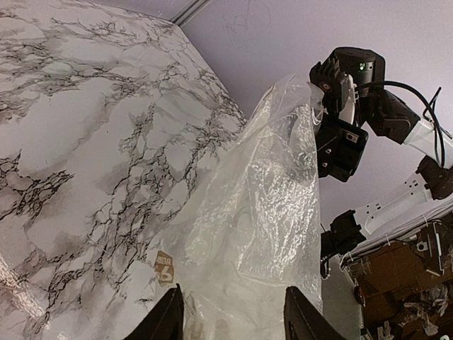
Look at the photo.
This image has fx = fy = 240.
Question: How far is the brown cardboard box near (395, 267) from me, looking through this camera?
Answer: ~207.9 cm

